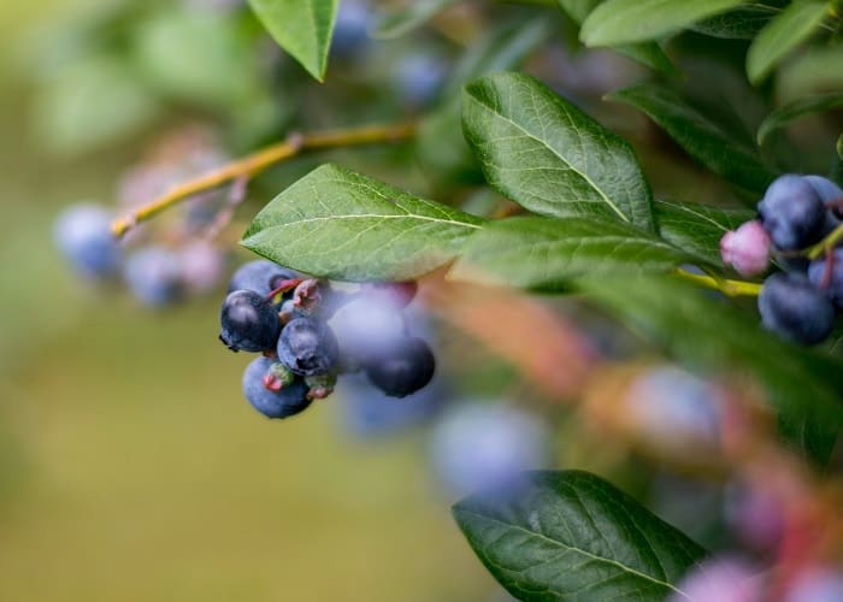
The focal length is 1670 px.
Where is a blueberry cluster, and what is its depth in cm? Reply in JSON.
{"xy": [313, 342], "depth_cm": 33.2}
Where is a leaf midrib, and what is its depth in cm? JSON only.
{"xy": [371, 216], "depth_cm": 32.7}
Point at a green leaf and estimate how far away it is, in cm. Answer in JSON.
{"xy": [357, 228], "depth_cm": 32.5}
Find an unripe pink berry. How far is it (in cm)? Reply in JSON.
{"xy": [747, 248], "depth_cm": 30.6}
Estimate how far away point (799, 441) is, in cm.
32.0
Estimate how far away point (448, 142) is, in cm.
44.4
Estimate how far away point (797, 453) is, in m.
0.32
